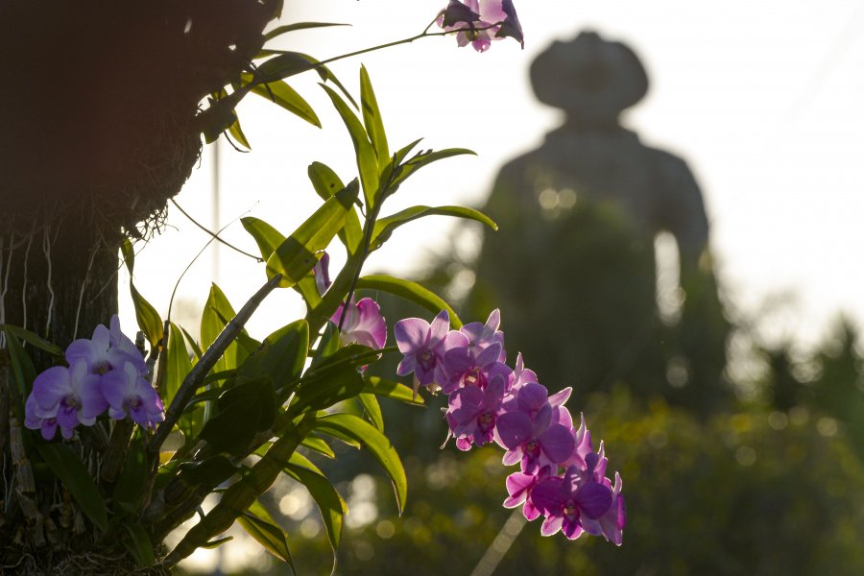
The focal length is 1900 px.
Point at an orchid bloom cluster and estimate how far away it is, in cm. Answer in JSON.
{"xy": [516, 425], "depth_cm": 172.7}
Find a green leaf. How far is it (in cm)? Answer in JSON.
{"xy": [421, 212], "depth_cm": 184.4}
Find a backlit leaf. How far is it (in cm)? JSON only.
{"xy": [371, 445], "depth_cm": 183.9}
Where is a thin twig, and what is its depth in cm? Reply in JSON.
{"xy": [207, 364], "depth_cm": 166.8}
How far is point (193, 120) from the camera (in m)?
1.79
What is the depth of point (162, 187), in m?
1.78
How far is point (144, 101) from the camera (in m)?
1.72
